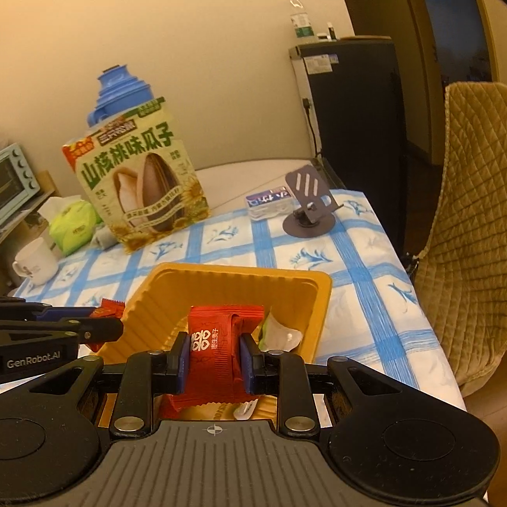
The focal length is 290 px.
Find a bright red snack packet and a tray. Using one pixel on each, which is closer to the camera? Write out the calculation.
Bright red snack packet: at (219, 351), depth: about 13.1 cm
Tray: at (238, 273), depth: about 31.1 cm
Comparison: 13.1 < 31.1
Closer: bright red snack packet
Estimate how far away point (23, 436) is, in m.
0.045
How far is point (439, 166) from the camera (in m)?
1.840
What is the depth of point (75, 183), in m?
1.286
